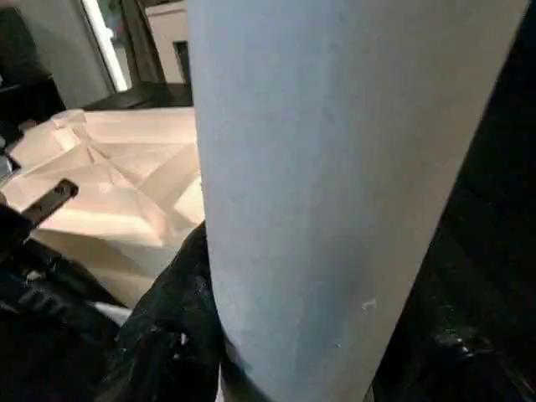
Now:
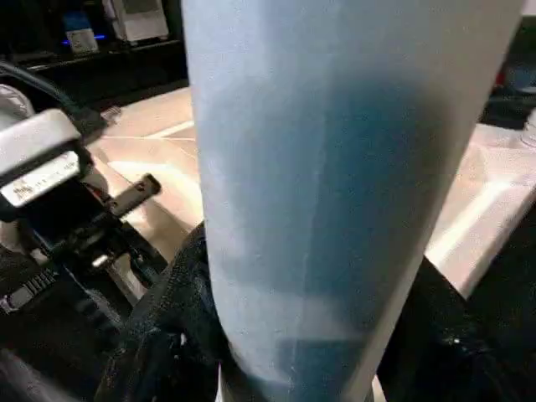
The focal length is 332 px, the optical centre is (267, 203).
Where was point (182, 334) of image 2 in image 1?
on the gripper
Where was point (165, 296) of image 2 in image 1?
on the gripper
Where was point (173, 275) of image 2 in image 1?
on the gripper
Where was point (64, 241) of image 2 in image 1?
out of view
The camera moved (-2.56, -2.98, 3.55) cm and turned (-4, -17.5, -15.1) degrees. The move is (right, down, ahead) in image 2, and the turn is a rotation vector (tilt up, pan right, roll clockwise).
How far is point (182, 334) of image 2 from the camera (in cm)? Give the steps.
In image 1: it moves with the camera, so can't triangulate
Depth by eye ≈ 6.2 cm
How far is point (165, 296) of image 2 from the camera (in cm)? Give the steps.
In image 1: it moves with the camera, so can't triangulate
Depth by eye ≈ 6.8 cm
